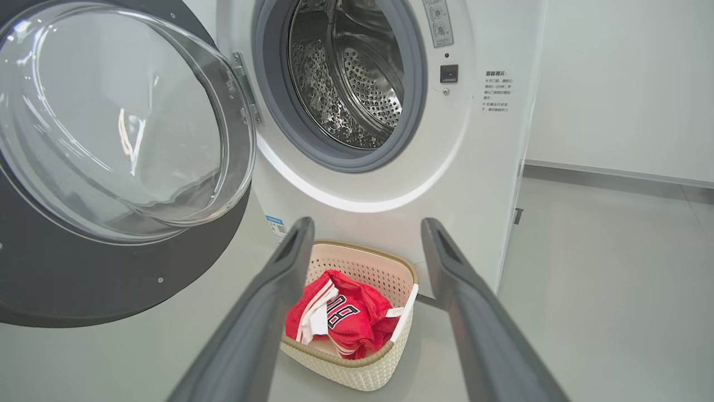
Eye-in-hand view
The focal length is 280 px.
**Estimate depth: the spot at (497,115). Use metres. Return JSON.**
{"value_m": 0.33}

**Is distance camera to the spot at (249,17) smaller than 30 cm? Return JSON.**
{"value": false}

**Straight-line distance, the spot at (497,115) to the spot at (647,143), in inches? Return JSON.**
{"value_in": 31}

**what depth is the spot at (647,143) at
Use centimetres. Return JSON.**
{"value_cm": 74}

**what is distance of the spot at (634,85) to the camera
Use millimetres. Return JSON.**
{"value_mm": 690}

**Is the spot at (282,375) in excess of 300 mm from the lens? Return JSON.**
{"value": true}

